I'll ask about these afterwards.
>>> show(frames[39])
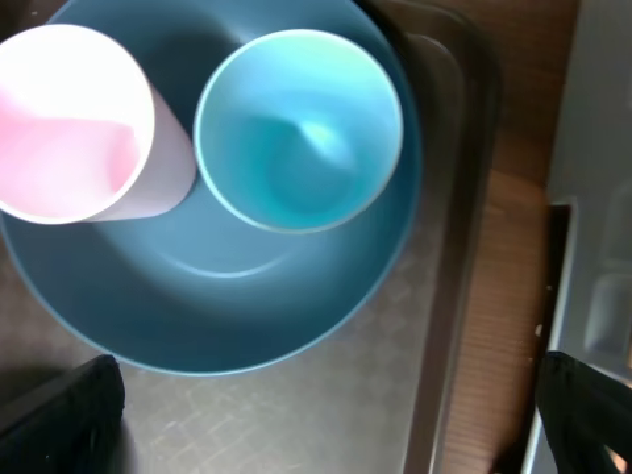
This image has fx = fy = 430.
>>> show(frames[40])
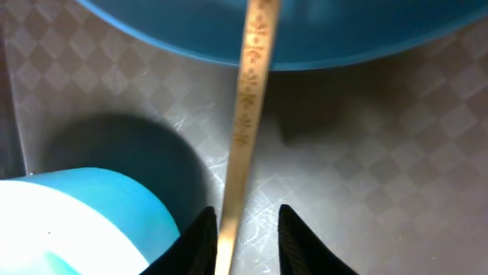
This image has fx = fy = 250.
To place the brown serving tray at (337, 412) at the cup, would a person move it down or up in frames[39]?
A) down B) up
B
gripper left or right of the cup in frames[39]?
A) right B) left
A
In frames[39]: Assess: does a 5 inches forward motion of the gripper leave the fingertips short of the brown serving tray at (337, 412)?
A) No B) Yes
A
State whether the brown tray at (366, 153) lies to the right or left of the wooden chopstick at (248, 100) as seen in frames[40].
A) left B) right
B
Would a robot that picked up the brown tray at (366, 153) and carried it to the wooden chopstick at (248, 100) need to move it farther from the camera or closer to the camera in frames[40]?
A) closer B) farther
A
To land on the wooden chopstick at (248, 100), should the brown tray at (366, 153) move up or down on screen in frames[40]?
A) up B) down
A
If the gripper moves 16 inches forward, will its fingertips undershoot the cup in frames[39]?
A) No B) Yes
A
